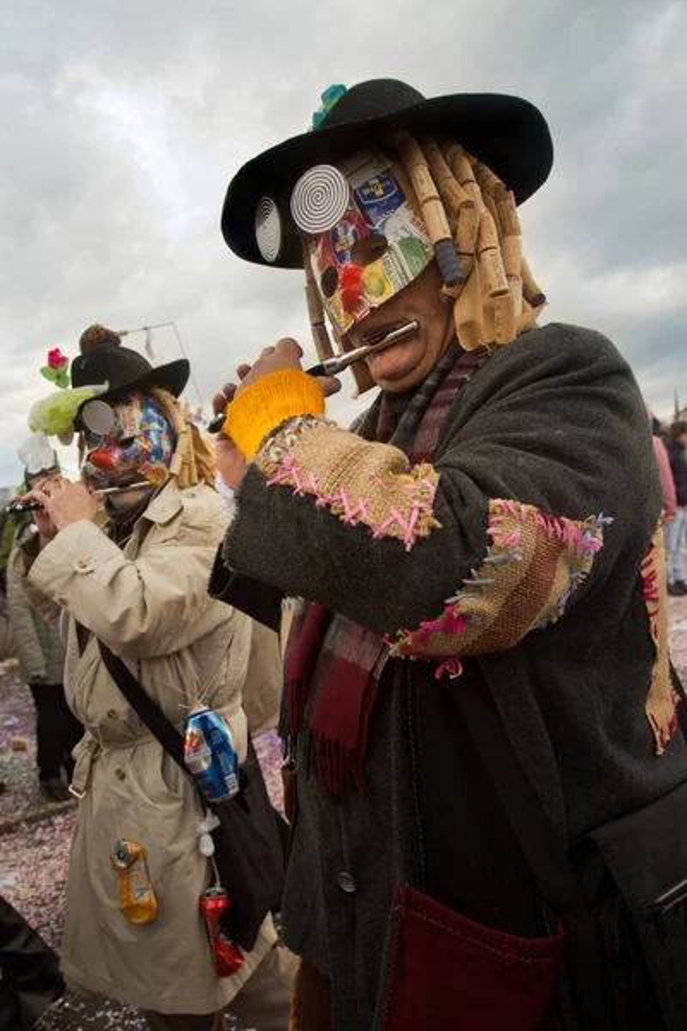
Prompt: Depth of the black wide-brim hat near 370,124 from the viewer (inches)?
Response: ~36.0 in

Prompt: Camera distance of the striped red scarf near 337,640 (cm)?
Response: ~89.4 cm

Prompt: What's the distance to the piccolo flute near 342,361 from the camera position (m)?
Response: ~0.958 m

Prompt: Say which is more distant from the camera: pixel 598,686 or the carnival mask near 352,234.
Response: the carnival mask near 352,234

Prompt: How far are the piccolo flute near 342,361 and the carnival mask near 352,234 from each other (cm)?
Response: ~14.7 cm

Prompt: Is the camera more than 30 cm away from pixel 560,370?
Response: yes

